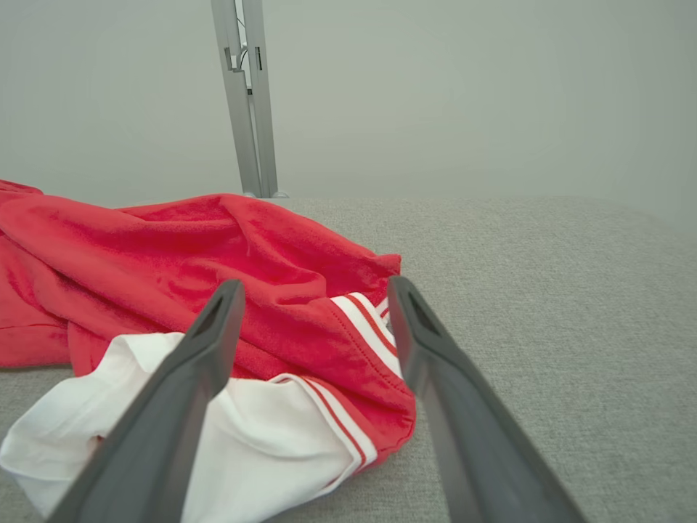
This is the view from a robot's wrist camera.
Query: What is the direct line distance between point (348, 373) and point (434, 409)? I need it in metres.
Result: 0.114 metres.
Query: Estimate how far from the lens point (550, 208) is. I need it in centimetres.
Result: 43.4 centimetres.
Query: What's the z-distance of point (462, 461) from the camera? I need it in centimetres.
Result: 6.6 centimetres.
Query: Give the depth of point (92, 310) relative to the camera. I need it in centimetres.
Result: 22.3 centimetres.
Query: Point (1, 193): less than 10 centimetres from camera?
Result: No.
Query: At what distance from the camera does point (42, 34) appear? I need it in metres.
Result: 0.540 metres.
